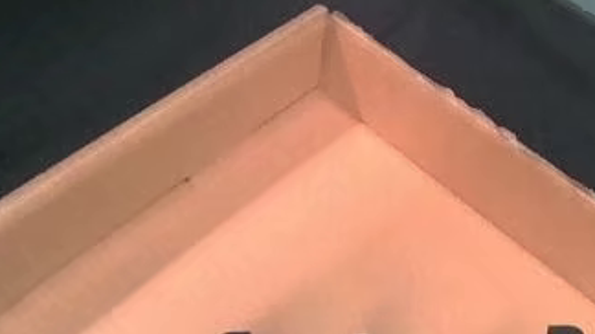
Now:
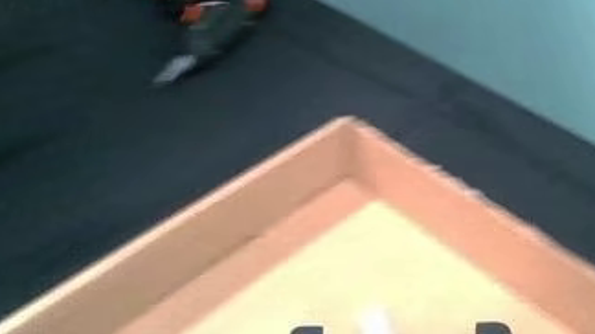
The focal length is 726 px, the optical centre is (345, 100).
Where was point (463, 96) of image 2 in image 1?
out of view
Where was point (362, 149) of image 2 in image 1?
[345, 56]
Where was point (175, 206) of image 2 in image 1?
[69, 132]
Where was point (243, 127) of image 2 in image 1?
[174, 12]
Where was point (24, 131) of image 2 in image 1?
out of view
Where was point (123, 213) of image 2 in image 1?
out of view
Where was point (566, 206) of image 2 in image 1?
out of view
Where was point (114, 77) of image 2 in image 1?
out of view
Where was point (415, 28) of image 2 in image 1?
out of view
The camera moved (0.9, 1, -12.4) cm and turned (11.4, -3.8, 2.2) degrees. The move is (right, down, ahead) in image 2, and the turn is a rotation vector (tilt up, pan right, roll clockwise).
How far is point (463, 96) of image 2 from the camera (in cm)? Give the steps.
Match in image 1: out of view, so can't triangulate
Estimated depth ~ 46.7 cm
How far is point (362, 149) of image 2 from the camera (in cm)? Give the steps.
Match in image 1: (345, 56)
Lens distortion: small
Corrected for the turn = (345, 56) rotated by (-11.4, 3.8, -2.2) degrees = (395, 200)
Shift in y = 200 - 149 = 51 px
Pixels from centre = 200 - 100 = 100 px
Depth = (focal length * move down - pixels from centre * move ahead) / shift = (726 * 1 - 100 * (-12.4)) / 51 = (726 - (-1240)) / 51 = 1966 / 51 = 38.5 cm
